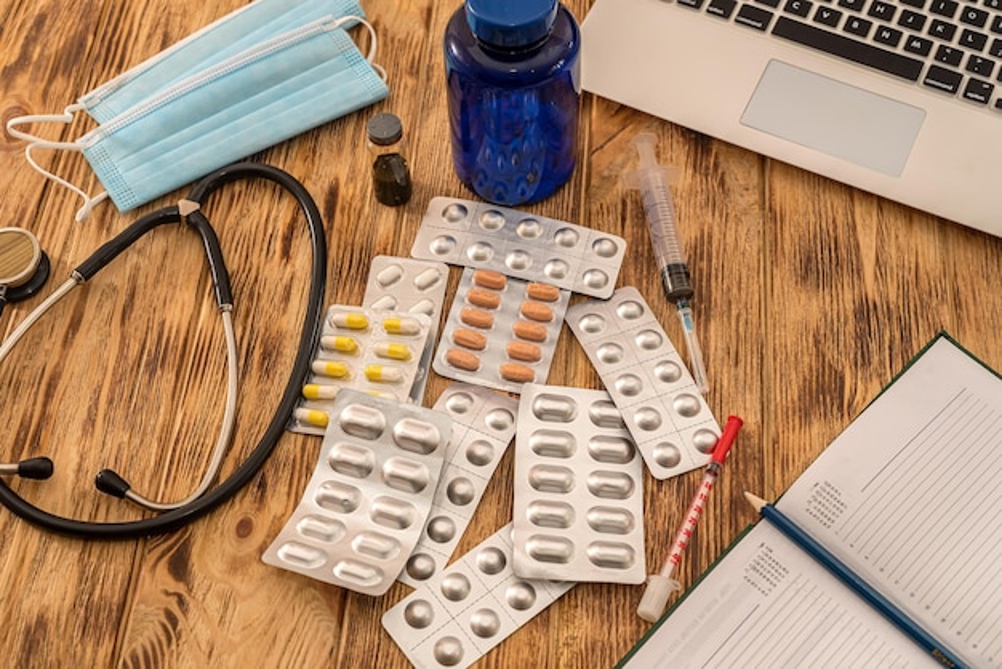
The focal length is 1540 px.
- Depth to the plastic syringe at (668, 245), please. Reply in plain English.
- 29.1 inches or so.
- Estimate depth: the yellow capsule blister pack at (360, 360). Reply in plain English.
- Estimated at 28.4 inches.
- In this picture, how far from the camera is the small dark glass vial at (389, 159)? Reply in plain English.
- That's 29.3 inches.
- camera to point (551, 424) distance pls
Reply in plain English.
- 27.8 inches from the camera.
